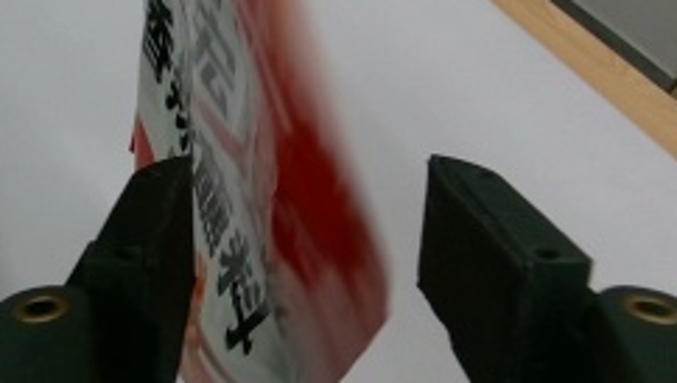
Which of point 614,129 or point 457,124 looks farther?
point 614,129

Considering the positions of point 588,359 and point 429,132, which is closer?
point 588,359

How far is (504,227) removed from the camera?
0.270ft

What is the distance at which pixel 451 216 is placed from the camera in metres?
0.09

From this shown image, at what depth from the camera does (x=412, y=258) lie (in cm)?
34.7

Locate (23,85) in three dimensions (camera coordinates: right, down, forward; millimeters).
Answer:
(-205, -69, 370)

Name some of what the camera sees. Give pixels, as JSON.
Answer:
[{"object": "packet", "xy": [227, 107]}]

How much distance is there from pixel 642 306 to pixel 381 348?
0.801ft

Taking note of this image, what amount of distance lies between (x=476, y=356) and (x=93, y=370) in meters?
0.05

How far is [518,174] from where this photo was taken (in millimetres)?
406

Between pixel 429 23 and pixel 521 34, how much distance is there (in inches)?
3.00

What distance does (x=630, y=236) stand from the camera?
0.39m

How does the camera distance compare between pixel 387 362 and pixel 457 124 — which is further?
pixel 457 124

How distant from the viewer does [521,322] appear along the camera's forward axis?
0.08m

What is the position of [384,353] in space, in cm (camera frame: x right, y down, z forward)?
(2.1, 8.0, 30.8)

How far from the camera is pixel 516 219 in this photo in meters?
0.09

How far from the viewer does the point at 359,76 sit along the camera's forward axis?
0.44 metres

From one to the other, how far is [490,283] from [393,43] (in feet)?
1.34
